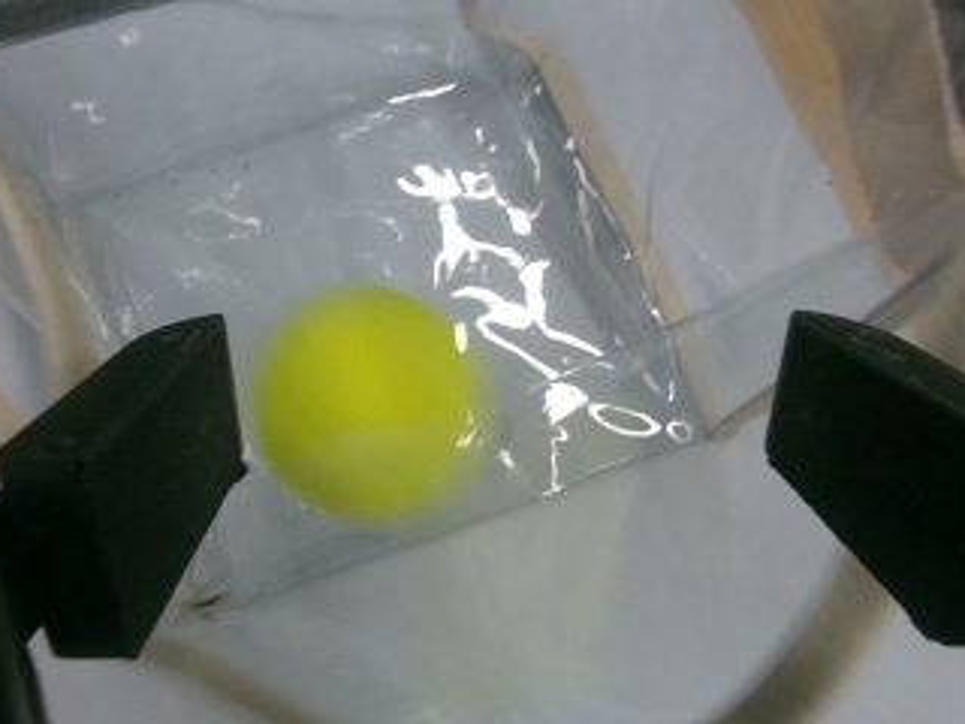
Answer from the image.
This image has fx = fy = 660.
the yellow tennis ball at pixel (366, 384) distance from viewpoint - 28.6 centimeters.
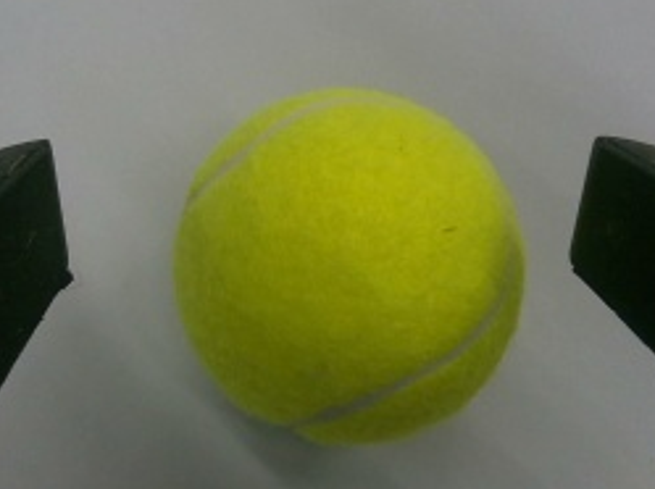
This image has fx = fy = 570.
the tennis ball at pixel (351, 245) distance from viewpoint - 8.6 centimeters.
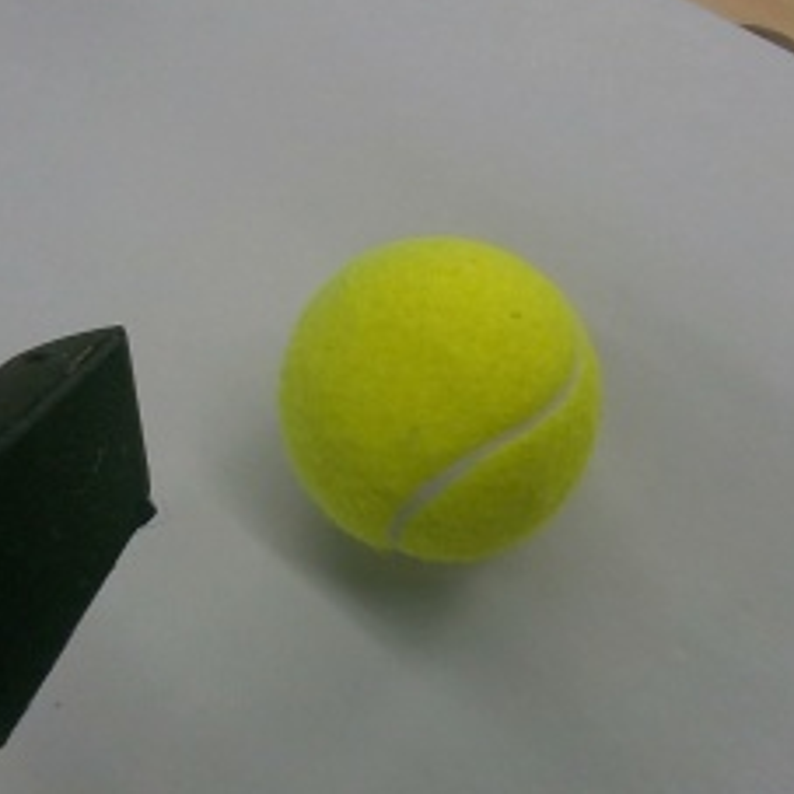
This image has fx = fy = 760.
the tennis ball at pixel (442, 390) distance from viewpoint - 13.3 centimeters.
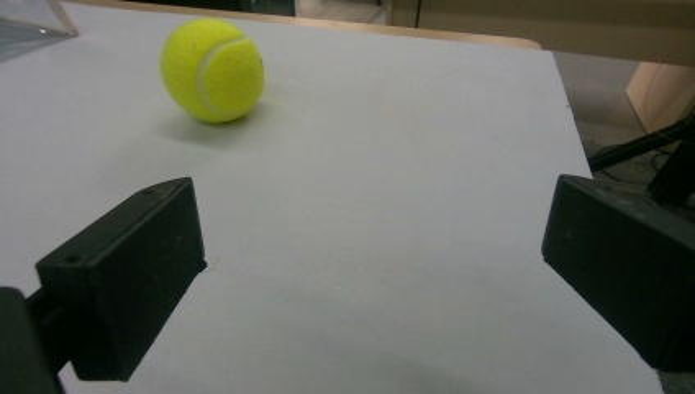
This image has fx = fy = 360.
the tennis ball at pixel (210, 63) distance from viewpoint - 21.7 centimeters.
